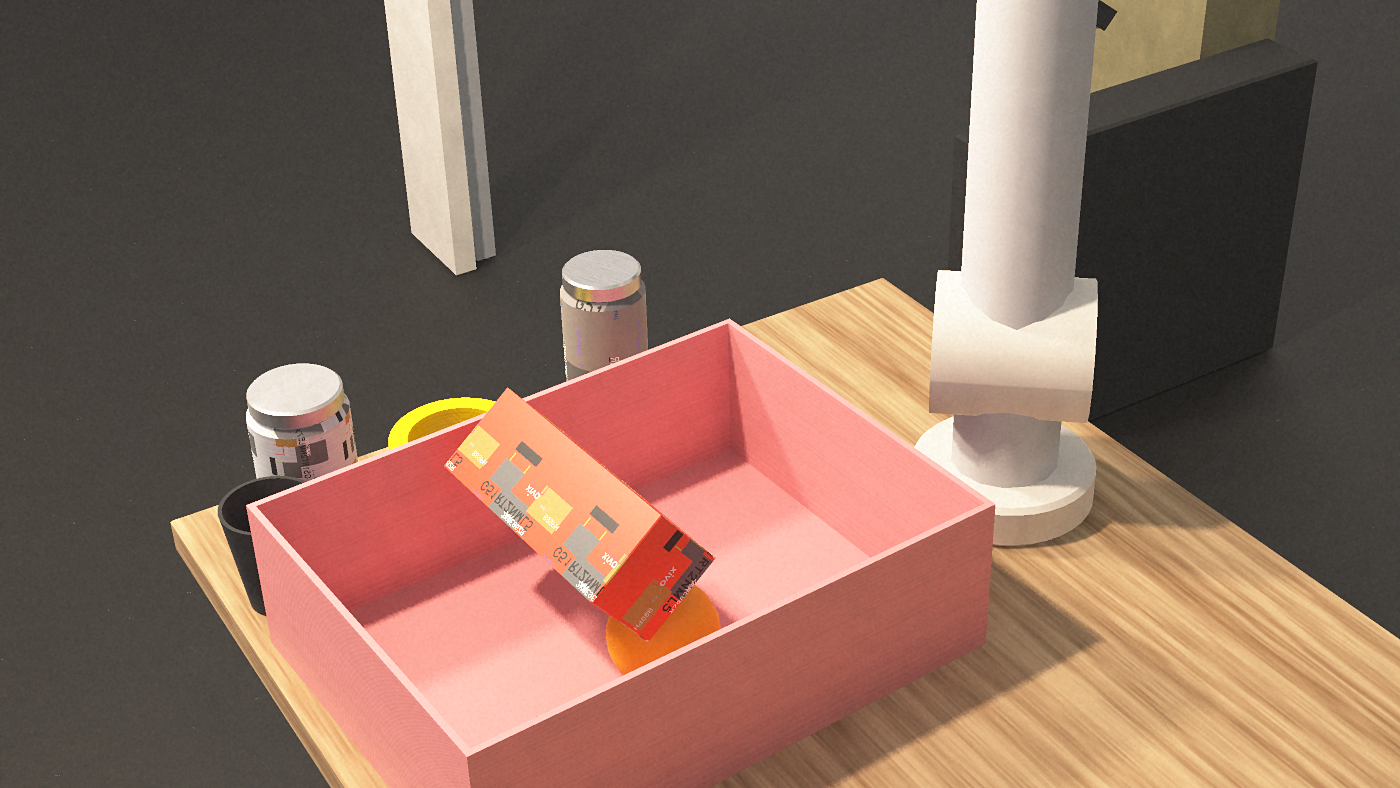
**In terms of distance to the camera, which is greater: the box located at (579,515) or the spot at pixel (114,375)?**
the spot at pixel (114,375)

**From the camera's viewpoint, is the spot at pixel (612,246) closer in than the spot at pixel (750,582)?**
no

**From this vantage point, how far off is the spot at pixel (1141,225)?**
roughly 8.6 ft

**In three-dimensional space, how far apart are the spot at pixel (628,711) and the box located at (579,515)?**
roughly 0.5 ft

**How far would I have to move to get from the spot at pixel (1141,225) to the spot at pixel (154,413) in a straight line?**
roughly 4.6 ft

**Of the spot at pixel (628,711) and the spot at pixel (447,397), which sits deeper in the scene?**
the spot at pixel (447,397)

